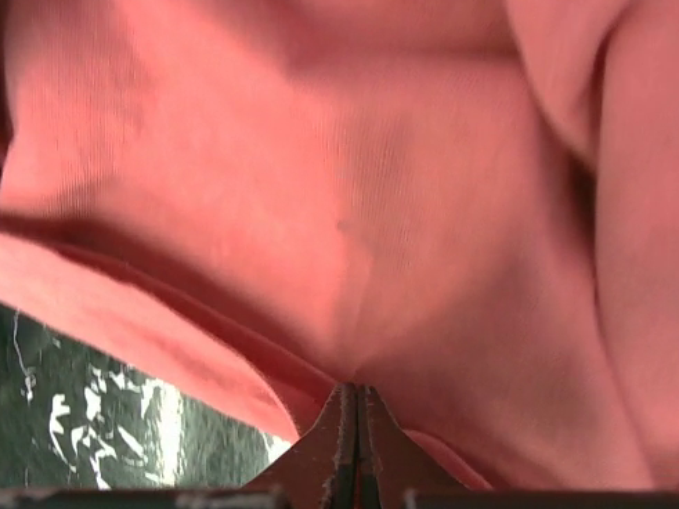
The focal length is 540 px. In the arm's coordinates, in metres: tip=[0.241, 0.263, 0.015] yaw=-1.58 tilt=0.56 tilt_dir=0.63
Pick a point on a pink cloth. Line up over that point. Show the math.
Pink cloth: pixel (271, 194)
Going straight down, the gripper lands at: (355, 398)
Offset right in the image ≈ -0.023 m
Offset up in the image ≈ 0.055 m
Image right, in the arm's axes = (cos(yaw), sin(yaw)) = (cos(-1.58), sin(-1.58)) = (-0.009, -1.000)
Image up, in the arm's axes = (-sin(yaw), cos(yaw)) = (1.000, -0.009)
Move = offset right × image right + offset up × image up = -0.023 × (-0.009, -1.000) + 0.055 × (1.000, -0.009) = (0.055, 0.023) m
Target = tip + move = (0.241, 0.263) + (0.055, 0.023) = (0.296, 0.286) m
Distance to move = √(0.055² + 0.023²) = 0.060 m
Lined up already (within 0.02 m)? 0.060 ≥ 0.02, so no
